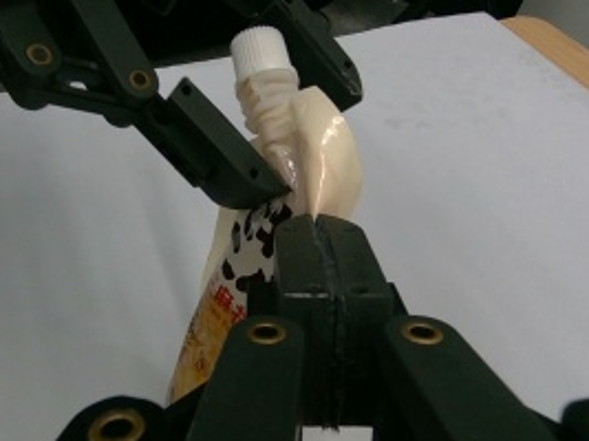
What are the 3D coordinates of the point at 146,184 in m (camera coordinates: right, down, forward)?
(-0.094, -0.023, 0.300)

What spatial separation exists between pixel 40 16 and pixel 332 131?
7.5 centimetres

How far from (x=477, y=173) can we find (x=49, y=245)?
0.28 meters

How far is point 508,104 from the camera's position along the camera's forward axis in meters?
0.39

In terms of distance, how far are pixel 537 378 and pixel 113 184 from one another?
0.26 m

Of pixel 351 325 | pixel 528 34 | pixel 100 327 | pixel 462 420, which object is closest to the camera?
pixel 462 420

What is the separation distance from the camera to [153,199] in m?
0.29

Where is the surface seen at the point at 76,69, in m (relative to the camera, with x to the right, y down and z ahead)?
(-0.053, -0.037, 0.114)

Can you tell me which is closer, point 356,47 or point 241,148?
point 241,148

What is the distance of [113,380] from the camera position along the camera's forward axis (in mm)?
220

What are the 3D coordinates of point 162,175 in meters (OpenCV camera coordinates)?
(-0.086, -0.029, 0.307)

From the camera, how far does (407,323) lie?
7.1 centimetres

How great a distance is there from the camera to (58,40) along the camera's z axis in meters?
0.12

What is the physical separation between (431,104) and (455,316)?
0.19 m

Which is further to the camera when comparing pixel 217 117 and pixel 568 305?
pixel 568 305

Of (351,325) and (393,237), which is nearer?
(351,325)

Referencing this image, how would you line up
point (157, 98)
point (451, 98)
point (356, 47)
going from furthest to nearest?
point (356, 47), point (451, 98), point (157, 98)

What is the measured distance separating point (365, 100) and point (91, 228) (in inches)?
8.74

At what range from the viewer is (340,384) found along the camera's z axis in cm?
8.0

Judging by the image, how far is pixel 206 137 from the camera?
0.12 meters

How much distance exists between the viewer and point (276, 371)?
0.06 meters

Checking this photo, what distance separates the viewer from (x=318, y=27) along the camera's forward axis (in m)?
0.15

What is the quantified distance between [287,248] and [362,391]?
2.9 cm
